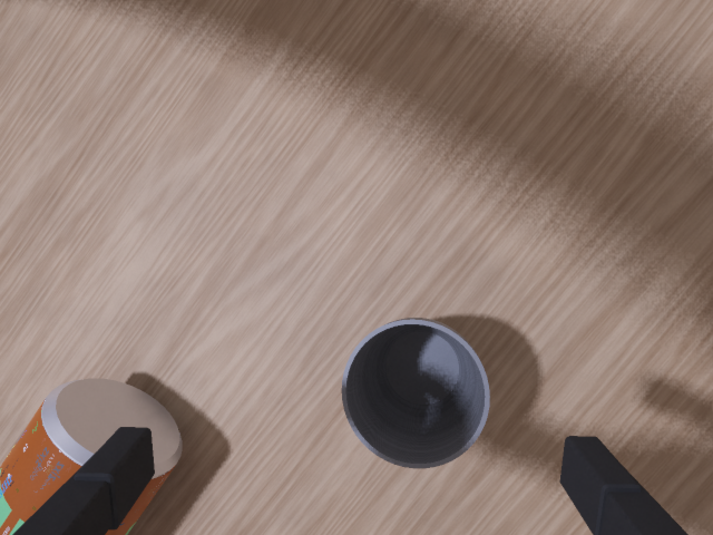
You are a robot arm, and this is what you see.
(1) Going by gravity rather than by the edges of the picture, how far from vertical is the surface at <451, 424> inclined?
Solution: Roughly 8 deg
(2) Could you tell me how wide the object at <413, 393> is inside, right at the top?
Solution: Roughly 56mm
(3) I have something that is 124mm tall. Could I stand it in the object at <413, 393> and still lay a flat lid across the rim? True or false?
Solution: False
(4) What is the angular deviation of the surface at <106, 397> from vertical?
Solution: Roughly 0 deg
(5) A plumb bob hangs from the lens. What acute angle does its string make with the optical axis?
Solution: Roughly 11 deg
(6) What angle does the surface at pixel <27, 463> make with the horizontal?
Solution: Roughly 18 deg
